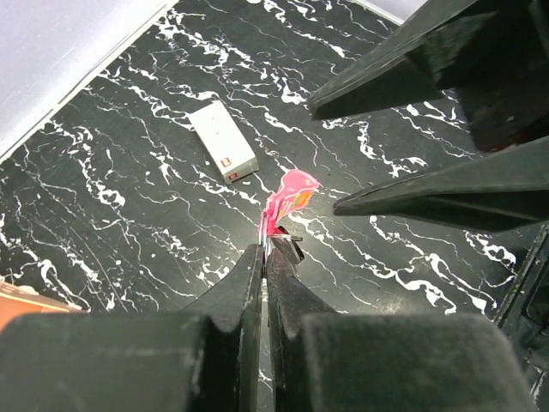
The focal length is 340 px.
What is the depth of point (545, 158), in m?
0.102
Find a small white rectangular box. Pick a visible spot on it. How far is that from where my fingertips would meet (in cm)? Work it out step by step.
Where the fingertips would meet: pixel (264, 251), depth ≈ 14.9 cm
Small white rectangular box: pixel (233, 156), depth ≈ 46.9 cm
Ahead = object depth - fingertip depth = 46.9 - 14.9 = 32.0 cm
Right of the fingertips ≈ -4.6 cm
Down from the fingertips ≈ -9.1 cm
Distance = sqrt(ahead^2 + right^2 + down^2) = sqrt(32.0^2 + (-4.6)^2 + (-9.1)^2) = 33.6 cm
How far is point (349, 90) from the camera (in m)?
0.143
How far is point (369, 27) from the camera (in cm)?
58.4
